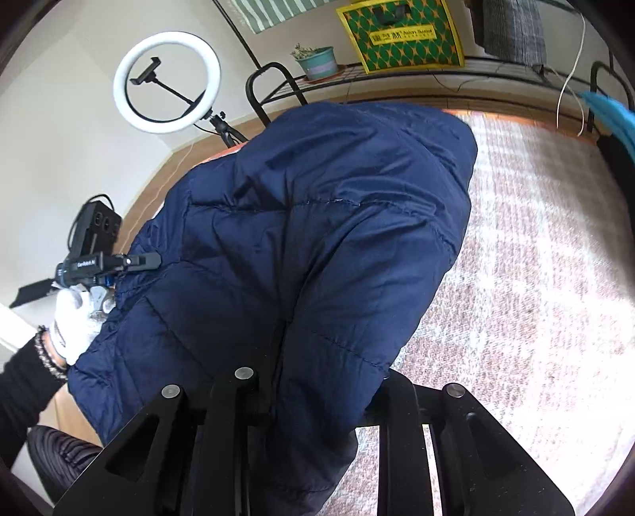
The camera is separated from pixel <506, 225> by 13.9 centimetres.
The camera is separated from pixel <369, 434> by 11.4 centimetres.
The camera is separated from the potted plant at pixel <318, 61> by 65.0 centimetres.
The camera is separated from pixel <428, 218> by 10.1 centimetres.
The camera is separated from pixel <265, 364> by 8.3 centimetres.
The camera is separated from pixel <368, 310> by 8.6 centimetres.
